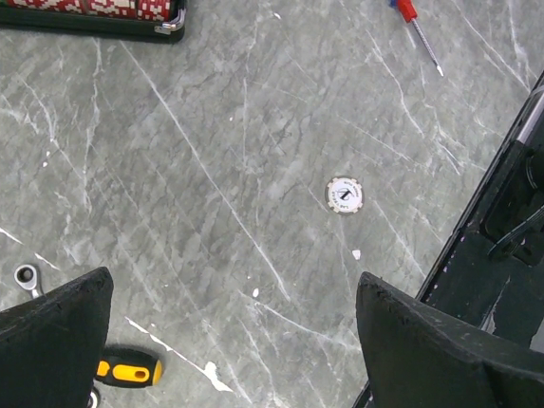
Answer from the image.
From the lens, the wrench near <28, 279> is about 35.5 centimetres away.
A grasp on the white round button near <346, 194> requires a jaw opening of about 3.8 centimetres.
The range from the camera to the yellow-handled screwdriver near <126, 368> is 32.8 centimetres.
The depth of the white round button near <346, 194> is 40.7 centimetres.
